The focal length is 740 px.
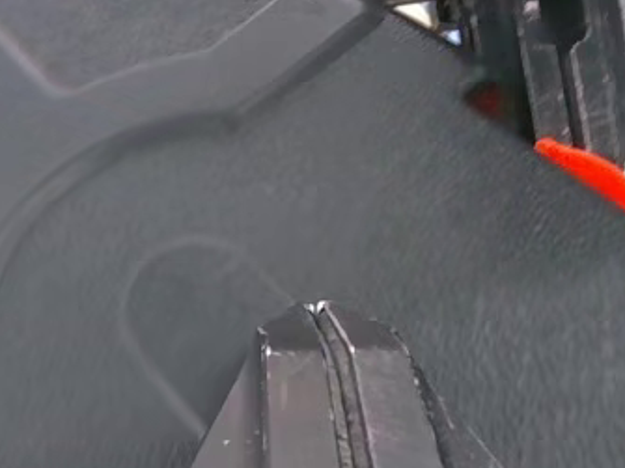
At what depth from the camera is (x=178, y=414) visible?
0.342 feet

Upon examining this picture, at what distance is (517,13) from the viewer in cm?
15.5

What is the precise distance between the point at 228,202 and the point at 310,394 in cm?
6.1

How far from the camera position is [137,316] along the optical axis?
11.5cm

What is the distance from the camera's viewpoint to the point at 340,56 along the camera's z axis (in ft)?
0.469

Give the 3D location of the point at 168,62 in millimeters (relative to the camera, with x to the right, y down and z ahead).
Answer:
(-28, -34, 146)

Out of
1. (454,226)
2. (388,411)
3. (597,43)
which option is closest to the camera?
(388,411)

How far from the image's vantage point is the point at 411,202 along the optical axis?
123mm

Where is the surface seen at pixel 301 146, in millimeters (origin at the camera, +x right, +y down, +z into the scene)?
(-2, -15, 132)

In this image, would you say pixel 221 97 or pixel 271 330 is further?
pixel 221 97

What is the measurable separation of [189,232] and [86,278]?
1.9 cm

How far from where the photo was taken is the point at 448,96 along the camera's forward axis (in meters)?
0.135

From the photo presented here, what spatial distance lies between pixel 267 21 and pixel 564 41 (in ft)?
0.196

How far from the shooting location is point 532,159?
0.412 feet

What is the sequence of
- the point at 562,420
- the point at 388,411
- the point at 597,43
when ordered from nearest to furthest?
the point at 388,411 < the point at 562,420 < the point at 597,43

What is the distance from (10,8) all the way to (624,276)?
134 mm

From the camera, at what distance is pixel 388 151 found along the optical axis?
5.09 inches

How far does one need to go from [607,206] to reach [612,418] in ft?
0.115

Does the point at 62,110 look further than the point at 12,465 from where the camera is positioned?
Yes

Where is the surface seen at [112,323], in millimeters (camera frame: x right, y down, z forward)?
(-31, 14, 114)

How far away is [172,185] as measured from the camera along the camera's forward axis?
129 mm

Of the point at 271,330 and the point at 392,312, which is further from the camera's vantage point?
the point at 392,312
